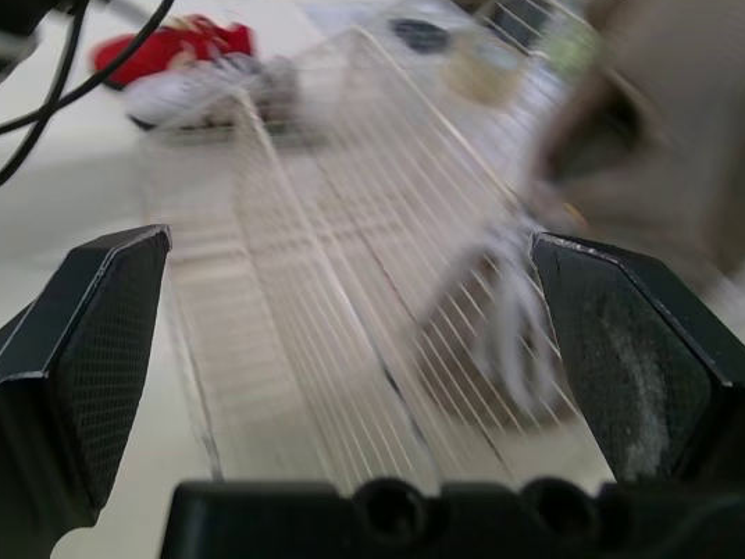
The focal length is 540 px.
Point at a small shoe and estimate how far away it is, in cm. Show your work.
Position in the image: (188, 99)
Edges: (127, 99), (296, 84)
Size in the image = sqrt((296 - 127)**2 + (99 - 84)**2) = 170 px
True size ~ 15.1 cm
Distance = focal length * true size / size in the image = 540 * 15.1 / 170 = 48.0 cm
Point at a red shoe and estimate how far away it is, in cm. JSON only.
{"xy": [192, 38], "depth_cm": 50.6}
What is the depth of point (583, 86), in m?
0.177
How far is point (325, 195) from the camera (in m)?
0.436
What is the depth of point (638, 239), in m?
0.172
